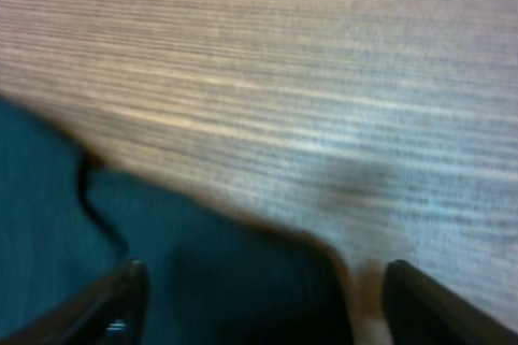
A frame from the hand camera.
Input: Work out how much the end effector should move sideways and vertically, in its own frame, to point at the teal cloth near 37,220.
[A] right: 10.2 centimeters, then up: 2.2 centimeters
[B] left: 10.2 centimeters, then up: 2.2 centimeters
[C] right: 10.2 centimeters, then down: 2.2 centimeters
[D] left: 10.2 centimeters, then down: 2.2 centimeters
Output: [D] left: 10.2 centimeters, then down: 2.2 centimeters
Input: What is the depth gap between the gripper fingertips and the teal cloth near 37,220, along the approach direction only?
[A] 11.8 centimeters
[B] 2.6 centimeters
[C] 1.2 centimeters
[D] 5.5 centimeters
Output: [D] 5.5 centimeters
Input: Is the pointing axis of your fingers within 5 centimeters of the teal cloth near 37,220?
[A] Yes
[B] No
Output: [B] No
